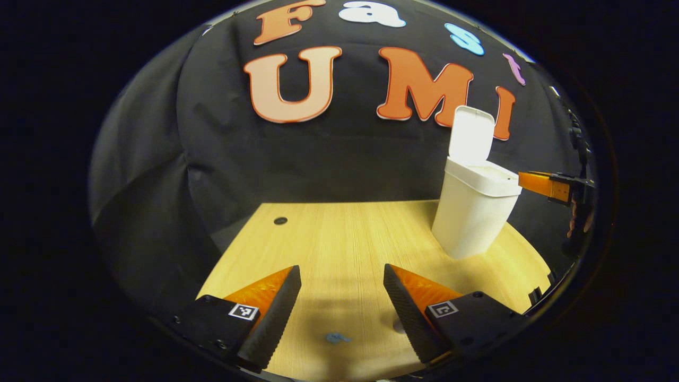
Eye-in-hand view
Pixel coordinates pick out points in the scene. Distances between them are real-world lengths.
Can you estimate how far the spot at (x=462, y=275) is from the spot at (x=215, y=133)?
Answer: 881 mm
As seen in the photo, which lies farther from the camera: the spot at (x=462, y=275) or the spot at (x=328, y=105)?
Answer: The spot at (x=328, y=105)
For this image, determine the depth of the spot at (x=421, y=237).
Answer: 468 mm
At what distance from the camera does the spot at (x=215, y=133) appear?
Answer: 432 mm
